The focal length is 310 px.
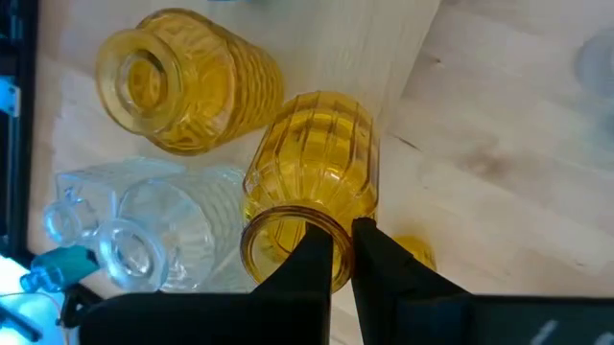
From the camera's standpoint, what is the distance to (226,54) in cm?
14.7

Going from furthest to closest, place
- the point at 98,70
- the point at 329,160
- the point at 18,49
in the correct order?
the point at 18,49
the point at 98,70
the point at 329,160

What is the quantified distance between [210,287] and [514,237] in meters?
0.312

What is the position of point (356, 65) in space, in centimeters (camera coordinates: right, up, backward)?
(3.0, 7.1, -19.9)

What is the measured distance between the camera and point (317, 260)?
0.072m

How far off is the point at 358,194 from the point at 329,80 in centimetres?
12.4

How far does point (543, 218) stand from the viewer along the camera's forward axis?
1.034 feet

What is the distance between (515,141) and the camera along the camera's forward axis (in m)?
0.306

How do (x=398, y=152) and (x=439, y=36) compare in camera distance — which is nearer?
(x=439, y=36)

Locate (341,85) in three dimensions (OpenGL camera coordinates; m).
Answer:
(0.021, 0.059, -0.205)

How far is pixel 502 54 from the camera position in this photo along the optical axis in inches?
11.52

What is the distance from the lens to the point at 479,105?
30.9 cm

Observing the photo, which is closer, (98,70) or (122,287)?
(98,70)

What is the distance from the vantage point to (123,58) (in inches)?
5.30

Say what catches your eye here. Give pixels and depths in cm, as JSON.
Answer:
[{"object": "tall amber ribbed vase", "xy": [312, 177], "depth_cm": 10.1}, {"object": "rounder amber vase", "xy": [183, 80], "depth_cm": 13.1}]

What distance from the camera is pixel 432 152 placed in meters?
0.334

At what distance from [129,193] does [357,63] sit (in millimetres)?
161

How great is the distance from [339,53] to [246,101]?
0.251 feet
